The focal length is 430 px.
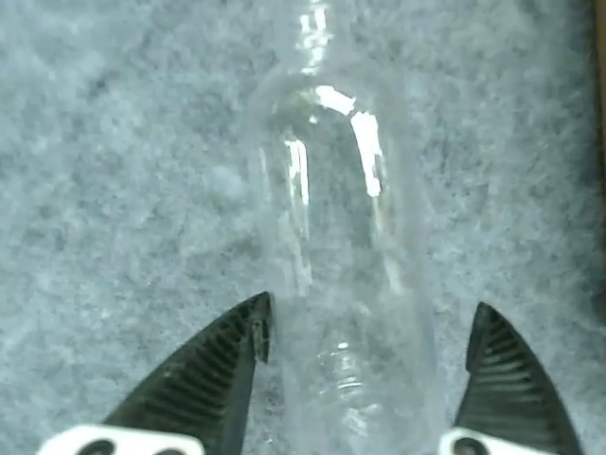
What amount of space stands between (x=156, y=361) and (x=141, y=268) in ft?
0.097

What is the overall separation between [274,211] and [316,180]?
16 millimetres

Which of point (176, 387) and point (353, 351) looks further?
point (353, 351)

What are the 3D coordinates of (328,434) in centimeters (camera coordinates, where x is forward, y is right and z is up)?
(13.1, 0.4, -6.3)

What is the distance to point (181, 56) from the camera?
4.86 inches

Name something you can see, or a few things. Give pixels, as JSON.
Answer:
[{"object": "clear bottle", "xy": [346, 218]}]

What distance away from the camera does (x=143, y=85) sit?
12.3cm

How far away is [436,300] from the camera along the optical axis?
135 mm

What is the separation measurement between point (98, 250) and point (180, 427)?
7.0 cm

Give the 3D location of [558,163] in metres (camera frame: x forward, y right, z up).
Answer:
(0.132, 0.075, 0.020)

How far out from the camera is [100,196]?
0.412 ft

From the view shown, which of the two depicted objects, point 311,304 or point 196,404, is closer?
point 196,404

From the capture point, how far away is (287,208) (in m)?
0.129

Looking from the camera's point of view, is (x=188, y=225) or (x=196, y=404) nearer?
(x=196, y=404)

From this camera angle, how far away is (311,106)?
0.126 m

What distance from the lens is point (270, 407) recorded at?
13.4cm

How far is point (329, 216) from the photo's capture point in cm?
13.0

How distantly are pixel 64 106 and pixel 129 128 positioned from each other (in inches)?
0.74
